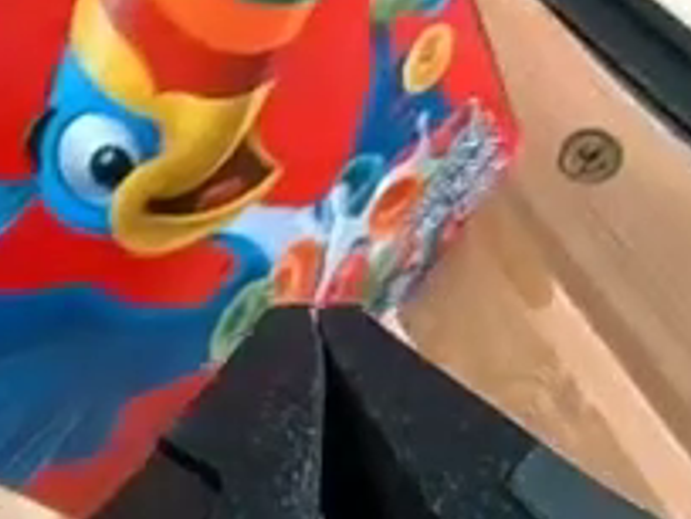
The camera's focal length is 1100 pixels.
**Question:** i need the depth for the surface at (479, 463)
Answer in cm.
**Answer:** 7.5

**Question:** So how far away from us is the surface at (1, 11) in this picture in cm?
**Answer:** 9.6

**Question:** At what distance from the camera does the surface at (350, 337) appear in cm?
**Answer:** 9.7

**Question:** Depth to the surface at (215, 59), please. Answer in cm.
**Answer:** 11.8

